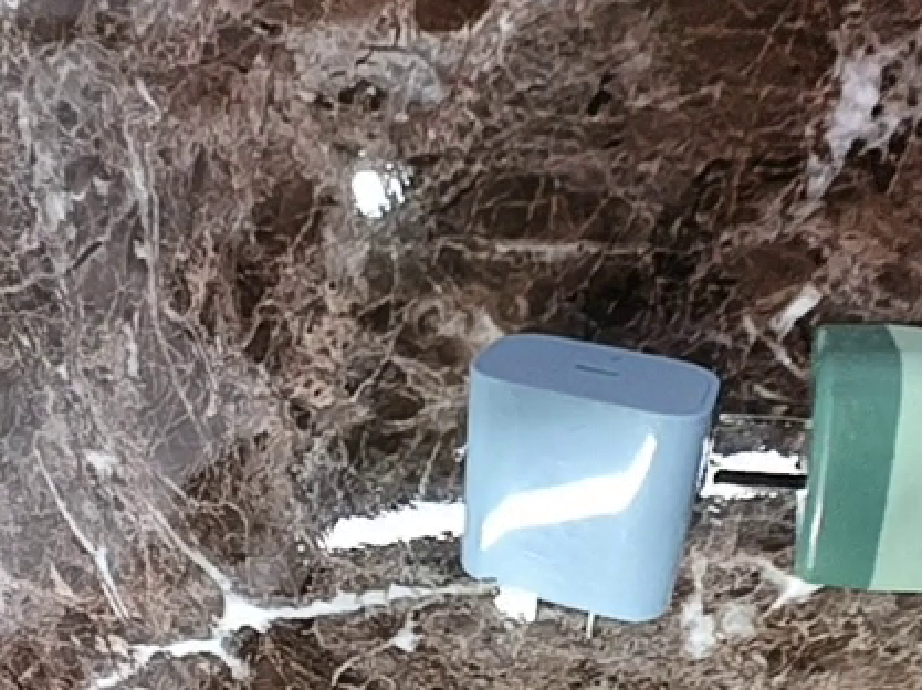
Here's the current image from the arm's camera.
Hey, how wide's the light-blue charger in m?
Answer: 0.040 meters
What's the camera depth reading for the light-blue charger in m?
Answer: 0.122 meters
